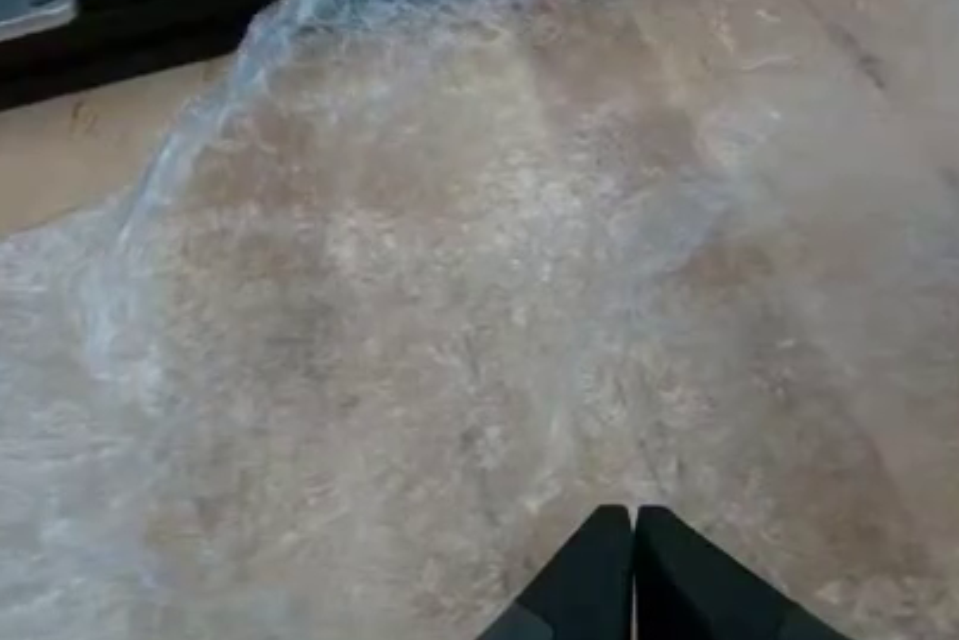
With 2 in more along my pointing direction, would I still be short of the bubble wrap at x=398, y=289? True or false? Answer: True
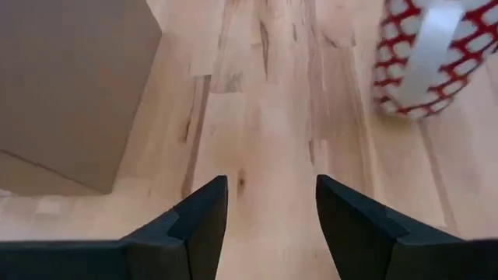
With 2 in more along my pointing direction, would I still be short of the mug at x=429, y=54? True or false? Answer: True
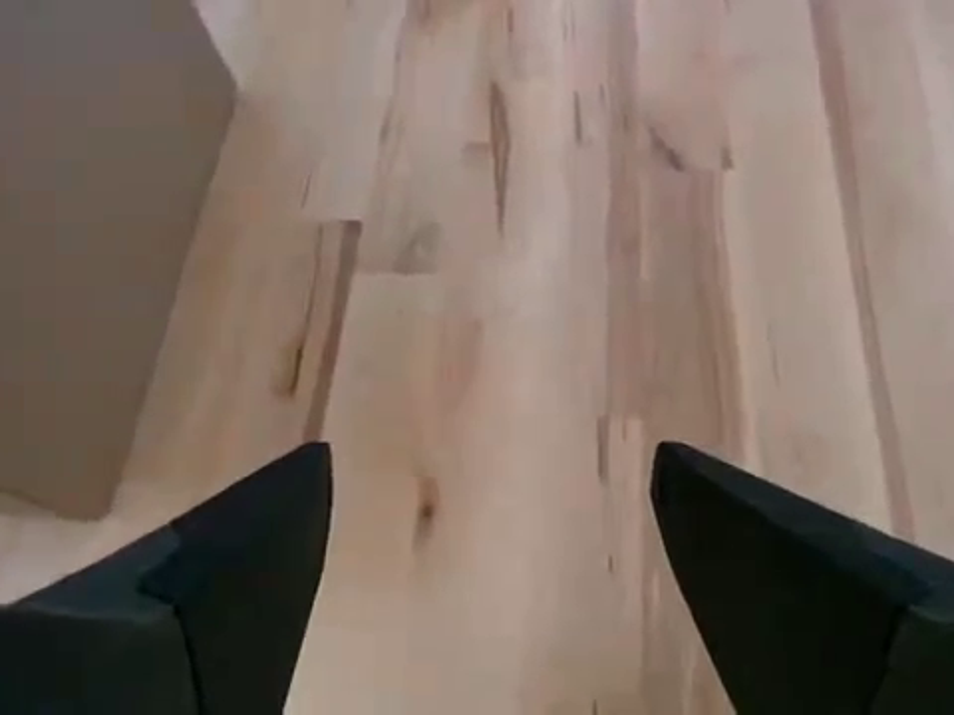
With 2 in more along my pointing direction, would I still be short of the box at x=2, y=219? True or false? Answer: True
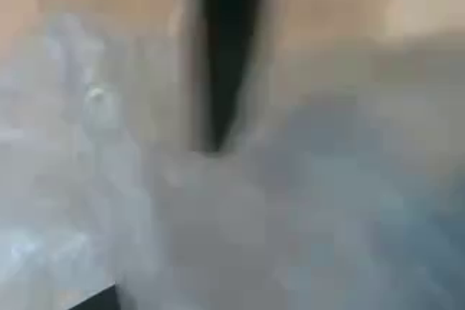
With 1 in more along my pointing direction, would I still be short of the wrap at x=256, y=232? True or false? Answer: True
